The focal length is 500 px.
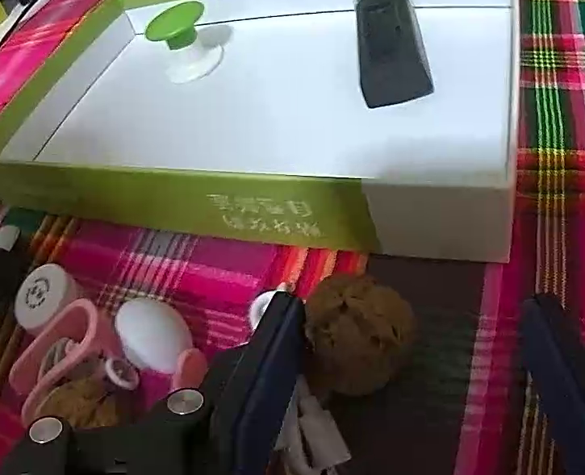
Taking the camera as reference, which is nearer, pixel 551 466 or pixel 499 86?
pixel 551 466

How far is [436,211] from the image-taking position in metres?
0.12

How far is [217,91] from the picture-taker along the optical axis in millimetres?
229

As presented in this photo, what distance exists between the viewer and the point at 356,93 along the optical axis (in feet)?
0.65

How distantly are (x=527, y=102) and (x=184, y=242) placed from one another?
139 millimetres

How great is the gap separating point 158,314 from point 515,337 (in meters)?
0.10

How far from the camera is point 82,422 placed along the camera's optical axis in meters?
0.13

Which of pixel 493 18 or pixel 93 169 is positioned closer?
pixel 93 169

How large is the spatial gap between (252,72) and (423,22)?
8.5 centimetres

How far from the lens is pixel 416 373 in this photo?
0.13m

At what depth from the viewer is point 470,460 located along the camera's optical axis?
10.9 centimetres

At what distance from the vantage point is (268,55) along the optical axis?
0.23 metres

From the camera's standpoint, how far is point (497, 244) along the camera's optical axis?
0.416 ft

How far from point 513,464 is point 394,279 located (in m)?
0.06

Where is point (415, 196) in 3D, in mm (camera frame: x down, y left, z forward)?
(-10, -30, 120)

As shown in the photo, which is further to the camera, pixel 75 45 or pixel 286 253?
pixel 75 45

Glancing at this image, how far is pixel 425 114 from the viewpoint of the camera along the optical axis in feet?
0.58

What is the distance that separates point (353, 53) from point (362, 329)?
145 millimetres

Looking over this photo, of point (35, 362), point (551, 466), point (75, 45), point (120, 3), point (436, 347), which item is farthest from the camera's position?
point (120, 3)

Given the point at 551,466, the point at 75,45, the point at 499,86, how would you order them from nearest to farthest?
the point at 551,466 → the point at 499,86 → the point at 75,45

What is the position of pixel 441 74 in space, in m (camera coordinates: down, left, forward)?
(-0.067, -0.060, 0.188)

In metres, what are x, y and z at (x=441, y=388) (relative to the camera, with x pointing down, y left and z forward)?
(0.040, -0.037, 0.122)
